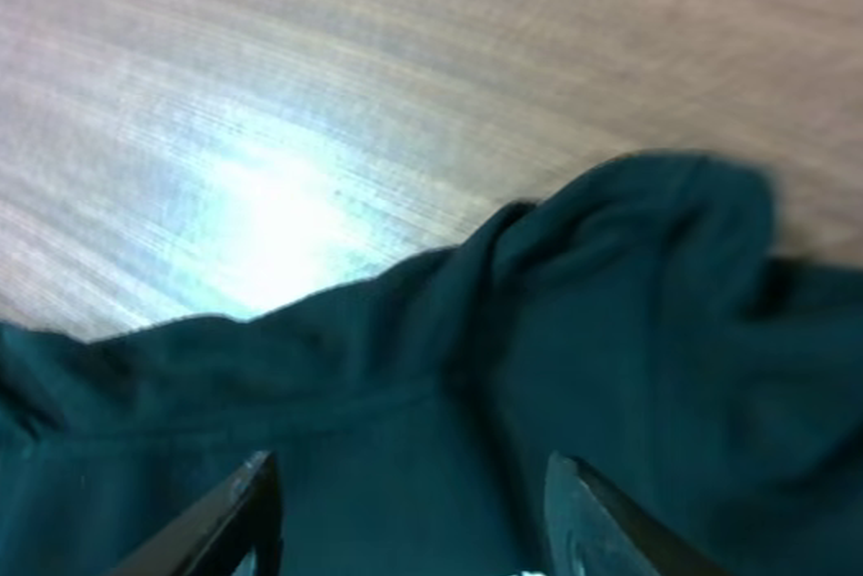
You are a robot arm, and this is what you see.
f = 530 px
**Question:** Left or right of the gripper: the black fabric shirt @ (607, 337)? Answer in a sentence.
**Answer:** For alignment with the black fabric shirt, the direction of travel is right.

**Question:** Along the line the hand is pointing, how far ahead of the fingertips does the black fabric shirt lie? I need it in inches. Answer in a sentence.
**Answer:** Moving straight along its axis, the tool tip reaches the level of the black fabric shirt after 3.1 in.

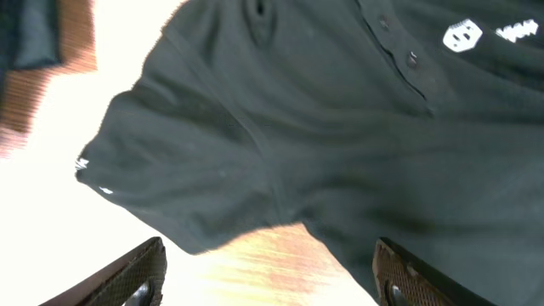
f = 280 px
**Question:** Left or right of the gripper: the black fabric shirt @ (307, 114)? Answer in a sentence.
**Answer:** For alignment with the black fabric shirt @ (307, 114), the direction of travel is right.

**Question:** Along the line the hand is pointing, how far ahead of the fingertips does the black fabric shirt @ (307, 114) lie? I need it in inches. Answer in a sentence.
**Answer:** Moving straight along its axis, the tool tip reaches the level of the black fabric shirt @ (307, 114) after 5.7 in.

